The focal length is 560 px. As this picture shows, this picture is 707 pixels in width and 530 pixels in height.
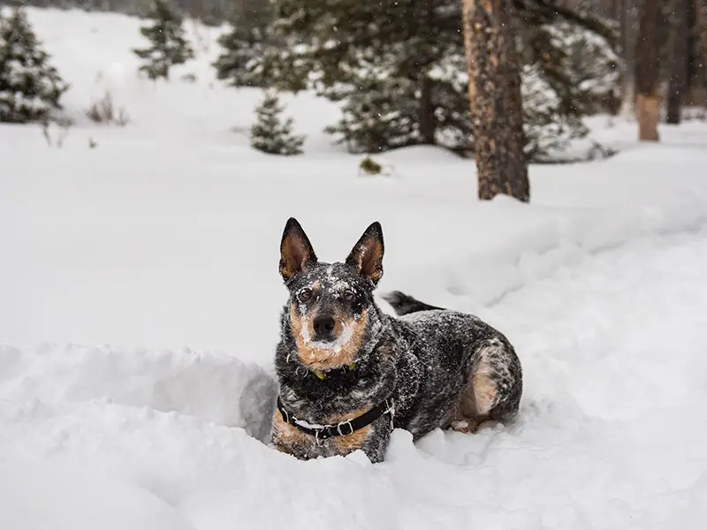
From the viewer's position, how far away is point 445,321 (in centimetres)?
453

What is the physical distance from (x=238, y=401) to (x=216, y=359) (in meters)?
0.34

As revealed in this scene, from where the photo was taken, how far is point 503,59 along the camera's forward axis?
885 centimetres

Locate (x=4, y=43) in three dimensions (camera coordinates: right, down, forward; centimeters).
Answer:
(-1167, -741, 1872)

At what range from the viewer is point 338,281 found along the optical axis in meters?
3.67

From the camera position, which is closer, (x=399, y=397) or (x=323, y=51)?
(x=399, y=397)

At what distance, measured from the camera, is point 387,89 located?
17.6 metres

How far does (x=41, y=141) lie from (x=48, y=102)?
606 centimetres

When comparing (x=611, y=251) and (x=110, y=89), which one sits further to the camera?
(x=110, y=89)

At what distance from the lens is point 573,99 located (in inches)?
612

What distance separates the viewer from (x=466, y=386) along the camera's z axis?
4.52 m

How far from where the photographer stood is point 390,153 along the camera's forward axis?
17766 millimetres

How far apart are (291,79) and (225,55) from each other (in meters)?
19.7

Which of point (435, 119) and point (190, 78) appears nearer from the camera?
point (435, 119)

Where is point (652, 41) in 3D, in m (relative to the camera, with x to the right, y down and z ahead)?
(10.91, -8.17, 20.39)

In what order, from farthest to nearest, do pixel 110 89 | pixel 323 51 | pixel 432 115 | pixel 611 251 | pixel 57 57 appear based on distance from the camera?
pixel 57 57
pixel 110 89
pixel 432 115
pixel 323 51
pixel 611 251

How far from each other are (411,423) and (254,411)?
115 centimetres

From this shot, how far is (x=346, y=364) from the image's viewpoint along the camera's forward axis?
363 centimetres

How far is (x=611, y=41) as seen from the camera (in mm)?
13844

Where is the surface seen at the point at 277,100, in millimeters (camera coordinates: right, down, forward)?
(-2688, -5863, 19891)

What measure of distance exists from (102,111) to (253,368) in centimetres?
2055

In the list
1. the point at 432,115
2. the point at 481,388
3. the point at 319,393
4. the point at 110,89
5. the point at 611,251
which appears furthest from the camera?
the point at 110,89

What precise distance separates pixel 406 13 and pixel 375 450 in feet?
48.5
